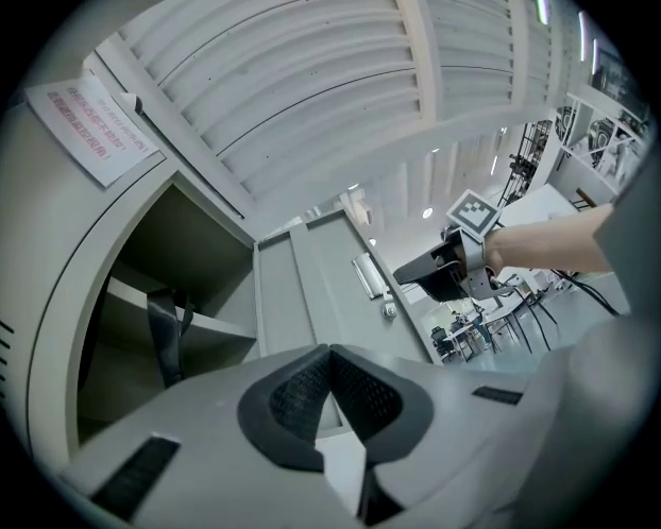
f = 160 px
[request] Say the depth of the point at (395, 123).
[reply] Roughly 1.100 m.
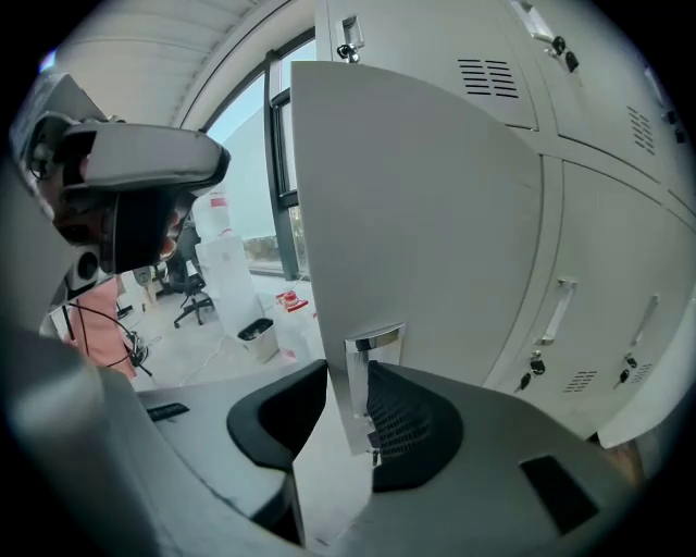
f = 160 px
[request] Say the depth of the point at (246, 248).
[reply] Roughly 1.769 m.
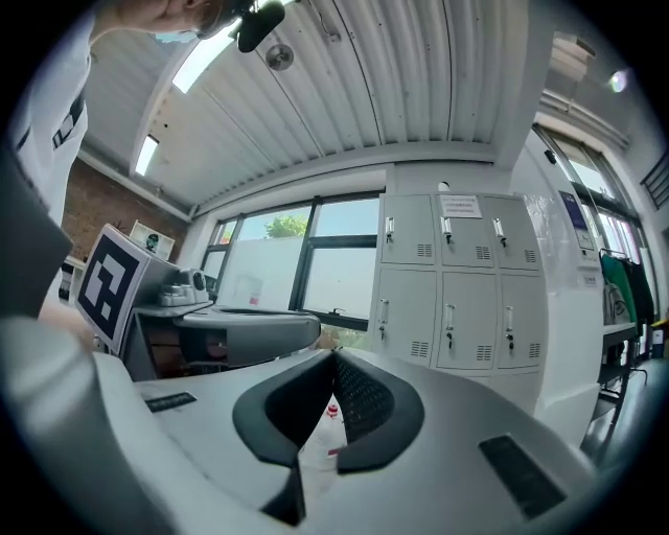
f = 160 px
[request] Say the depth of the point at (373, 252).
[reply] Roughly 1.554 m.
